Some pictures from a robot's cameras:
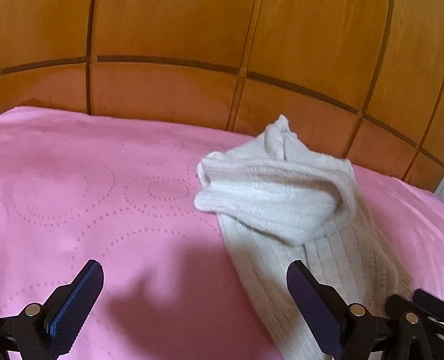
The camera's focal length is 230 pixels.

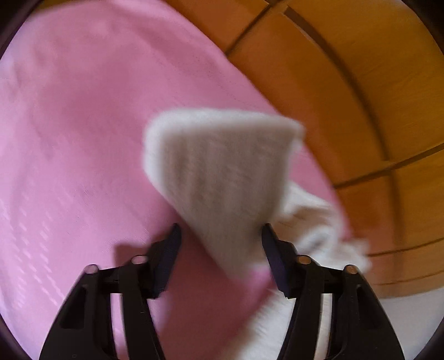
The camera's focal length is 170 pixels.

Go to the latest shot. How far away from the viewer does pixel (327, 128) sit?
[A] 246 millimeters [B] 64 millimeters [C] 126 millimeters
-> A
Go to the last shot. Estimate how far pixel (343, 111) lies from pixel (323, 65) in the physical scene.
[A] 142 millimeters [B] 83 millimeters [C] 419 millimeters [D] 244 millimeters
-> B
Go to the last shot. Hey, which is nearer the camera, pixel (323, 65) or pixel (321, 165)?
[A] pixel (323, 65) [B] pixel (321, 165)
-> A
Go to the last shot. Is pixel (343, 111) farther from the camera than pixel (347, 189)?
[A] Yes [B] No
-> B
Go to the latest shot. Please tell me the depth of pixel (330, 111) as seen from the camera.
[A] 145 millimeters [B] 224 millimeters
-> B
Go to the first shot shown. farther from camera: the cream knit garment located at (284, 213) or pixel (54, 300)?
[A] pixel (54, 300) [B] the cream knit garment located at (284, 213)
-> B
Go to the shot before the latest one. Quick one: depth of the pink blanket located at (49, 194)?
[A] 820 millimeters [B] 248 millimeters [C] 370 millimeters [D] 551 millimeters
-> B
